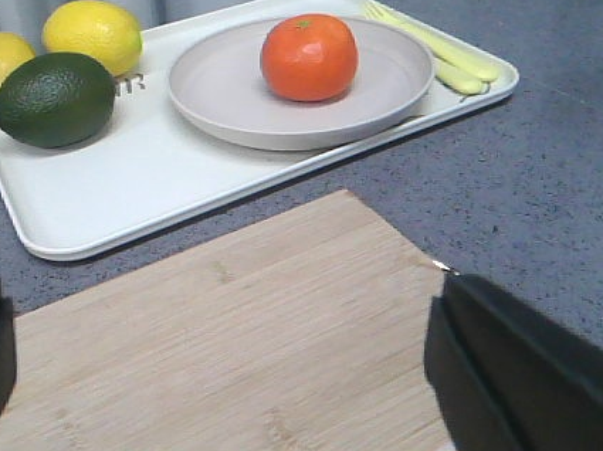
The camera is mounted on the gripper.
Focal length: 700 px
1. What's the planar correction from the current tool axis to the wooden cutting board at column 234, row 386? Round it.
1 cm to the right / 13 cm down
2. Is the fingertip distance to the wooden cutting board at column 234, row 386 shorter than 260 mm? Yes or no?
Yes
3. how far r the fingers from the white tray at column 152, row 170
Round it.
approx 36 cm
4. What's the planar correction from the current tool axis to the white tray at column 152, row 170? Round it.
4 cm to the left / 10 cm down
